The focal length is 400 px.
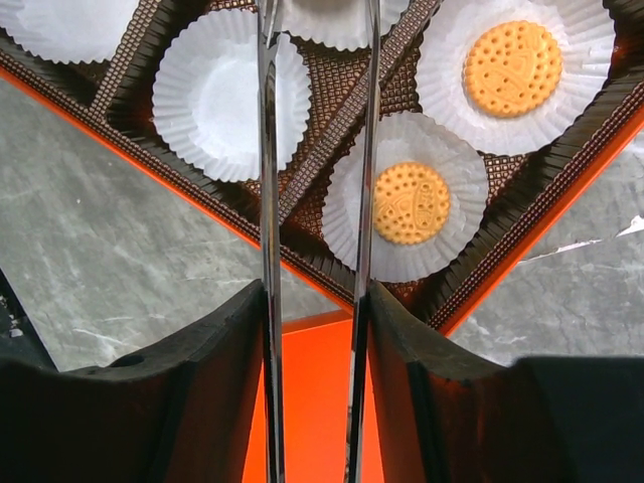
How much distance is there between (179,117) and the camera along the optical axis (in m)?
0.221

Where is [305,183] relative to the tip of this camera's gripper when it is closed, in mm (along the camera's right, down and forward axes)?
(-7, -46, 48)

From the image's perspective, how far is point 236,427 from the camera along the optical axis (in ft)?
0.332

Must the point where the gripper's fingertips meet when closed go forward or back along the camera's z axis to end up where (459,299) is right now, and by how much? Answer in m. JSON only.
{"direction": "forward", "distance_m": 0.056}

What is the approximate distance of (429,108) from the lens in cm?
21.2

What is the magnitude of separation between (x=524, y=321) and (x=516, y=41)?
0.169 metres

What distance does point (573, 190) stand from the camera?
0.182 meters

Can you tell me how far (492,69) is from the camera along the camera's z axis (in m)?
0.207

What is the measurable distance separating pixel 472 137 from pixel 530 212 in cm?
5.2

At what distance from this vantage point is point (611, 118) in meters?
0.182

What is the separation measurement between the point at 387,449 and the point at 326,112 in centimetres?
17.8

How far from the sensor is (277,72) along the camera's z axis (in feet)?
0.695

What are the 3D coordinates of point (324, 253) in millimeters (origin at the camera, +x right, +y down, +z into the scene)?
(-3, 8, 234)

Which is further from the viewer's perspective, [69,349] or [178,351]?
[69,349]

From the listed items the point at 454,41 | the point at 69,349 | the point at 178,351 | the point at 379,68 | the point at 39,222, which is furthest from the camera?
the point at 69,349

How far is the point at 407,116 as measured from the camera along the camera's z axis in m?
0.213

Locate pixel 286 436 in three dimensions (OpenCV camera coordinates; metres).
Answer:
(-0.033, 0.149, 0.297)

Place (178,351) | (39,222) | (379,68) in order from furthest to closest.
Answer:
1. (39,222)
2. (379,68)
3. (178,351)

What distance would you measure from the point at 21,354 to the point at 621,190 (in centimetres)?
42.7

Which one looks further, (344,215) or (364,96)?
(344,215)

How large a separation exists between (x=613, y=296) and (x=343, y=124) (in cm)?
20.5

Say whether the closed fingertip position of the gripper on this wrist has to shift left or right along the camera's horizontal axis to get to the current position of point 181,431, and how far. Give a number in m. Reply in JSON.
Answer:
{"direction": "left", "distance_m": 0.019}

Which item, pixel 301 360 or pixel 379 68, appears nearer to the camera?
pixel 379 68

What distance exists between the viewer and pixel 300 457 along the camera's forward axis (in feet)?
0.986

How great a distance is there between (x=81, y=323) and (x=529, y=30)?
1.122 ft

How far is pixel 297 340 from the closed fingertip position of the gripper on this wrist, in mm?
137

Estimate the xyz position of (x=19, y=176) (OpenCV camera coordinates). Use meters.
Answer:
(-0.206, -0.042, 0.260)
